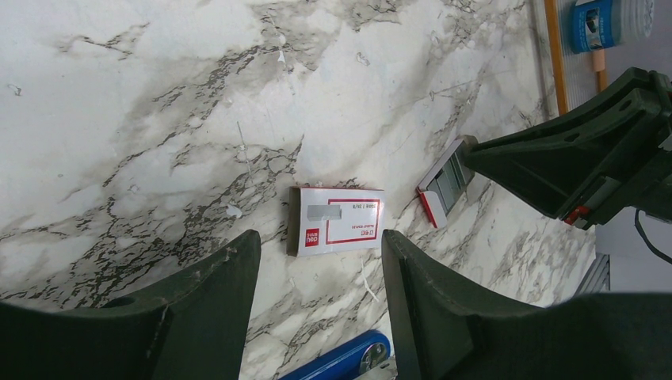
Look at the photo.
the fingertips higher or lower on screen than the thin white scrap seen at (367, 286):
higher
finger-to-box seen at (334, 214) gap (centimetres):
6
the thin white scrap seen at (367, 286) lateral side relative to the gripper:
right
